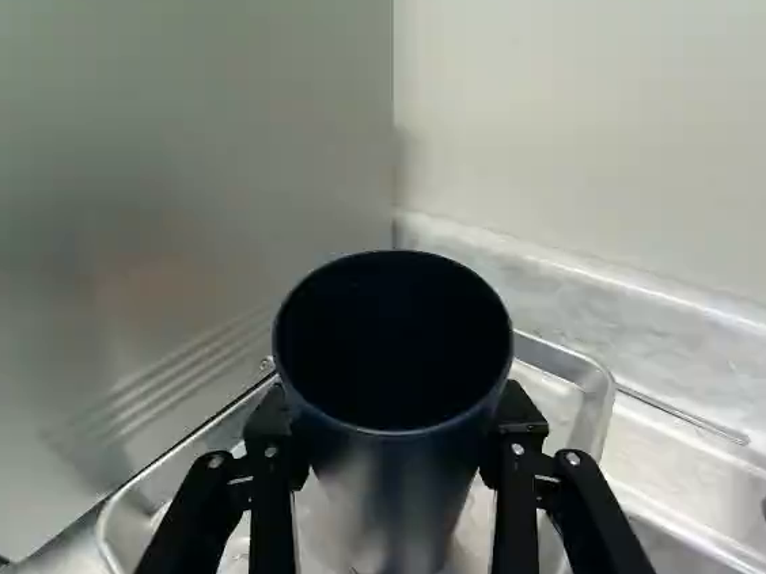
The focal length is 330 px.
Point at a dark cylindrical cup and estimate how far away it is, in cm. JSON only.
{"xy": [393, 339], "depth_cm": 16.1}
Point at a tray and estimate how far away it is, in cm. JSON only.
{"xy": [567, 384], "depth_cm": 29.3}
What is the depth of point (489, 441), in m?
0.126
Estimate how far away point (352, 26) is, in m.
0.212
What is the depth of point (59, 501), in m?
0.171
